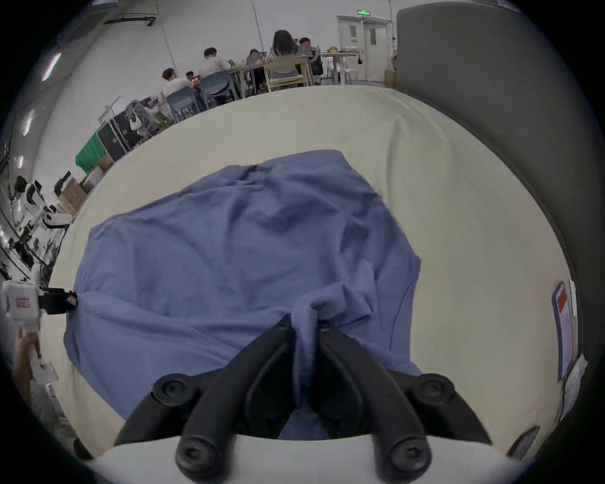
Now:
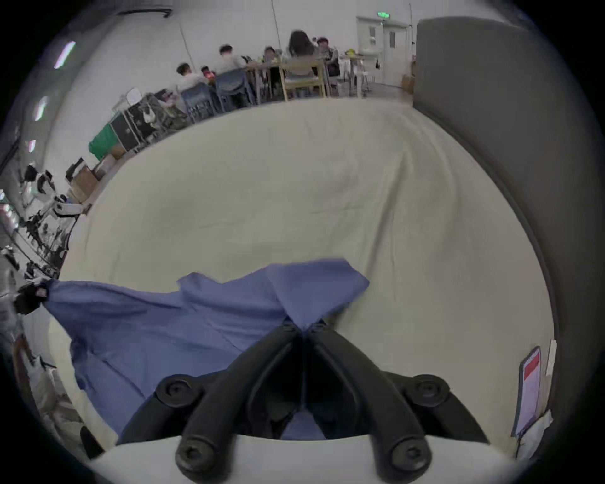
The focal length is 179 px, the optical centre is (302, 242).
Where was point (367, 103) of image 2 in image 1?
[352, 87]
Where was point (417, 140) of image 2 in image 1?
[405, 110]
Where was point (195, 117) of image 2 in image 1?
[180, 122]
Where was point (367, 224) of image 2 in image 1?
[373, 163]
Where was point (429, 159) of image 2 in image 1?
[419, 123]
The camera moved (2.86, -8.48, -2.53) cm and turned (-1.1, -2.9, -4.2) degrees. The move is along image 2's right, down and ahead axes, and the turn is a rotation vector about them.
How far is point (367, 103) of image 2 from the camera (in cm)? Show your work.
Match in image 1: (352, 87)
Lens distortion: too large to triangulate
Estimated depth ≈ 57.5 cm
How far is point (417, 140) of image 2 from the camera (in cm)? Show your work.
Match in image 1: (405, 110)
Lens distortion: too large to triangulate
Estimated depth ≈ 37.0 cm
